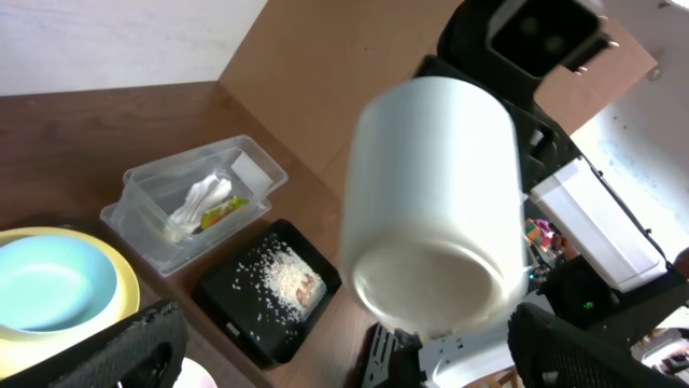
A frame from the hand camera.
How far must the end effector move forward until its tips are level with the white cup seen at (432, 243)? About 24 mm
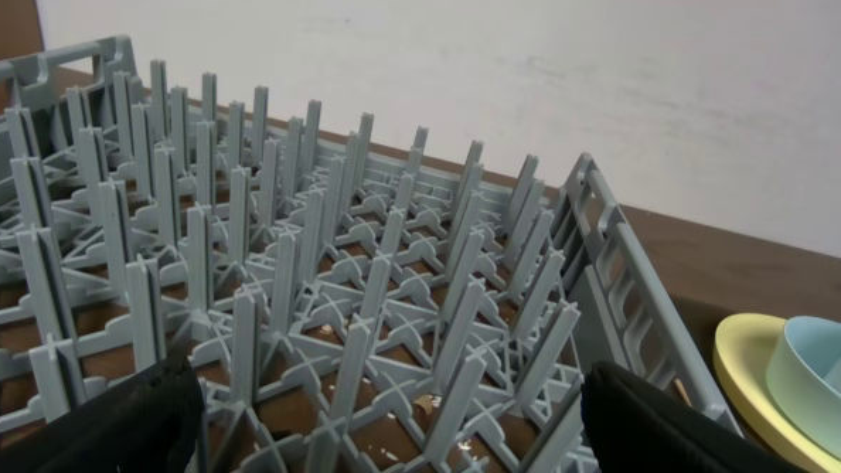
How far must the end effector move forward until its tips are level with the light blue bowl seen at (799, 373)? About 167 mm
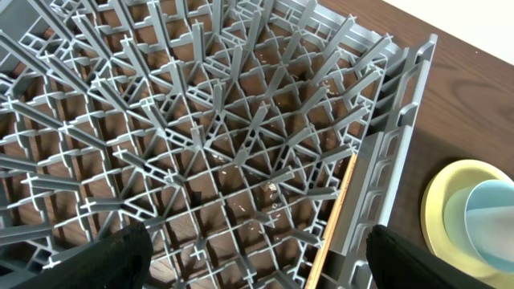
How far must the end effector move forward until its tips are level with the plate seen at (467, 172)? About 262 mm
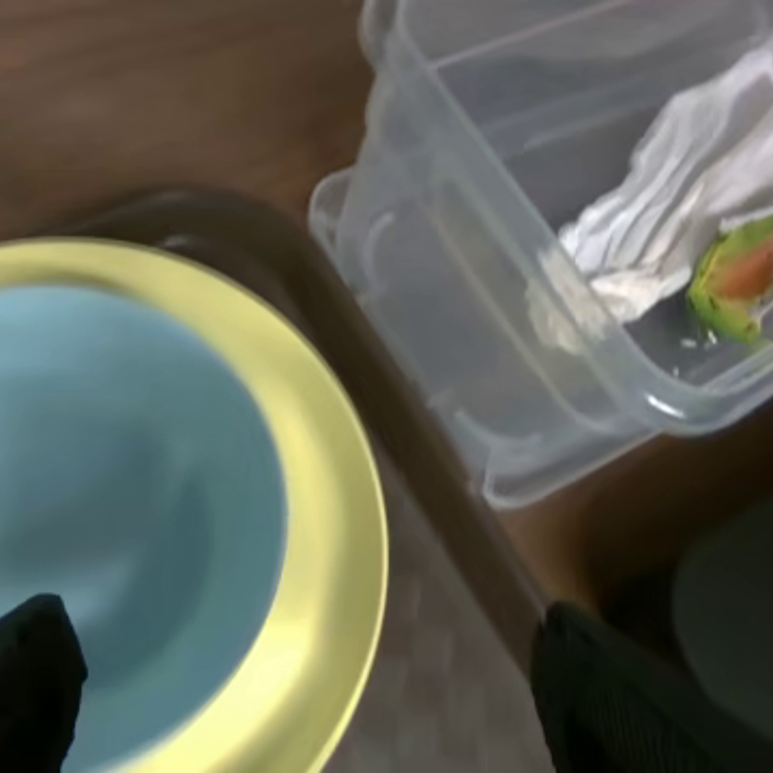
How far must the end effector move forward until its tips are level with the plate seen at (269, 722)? About 60 mm
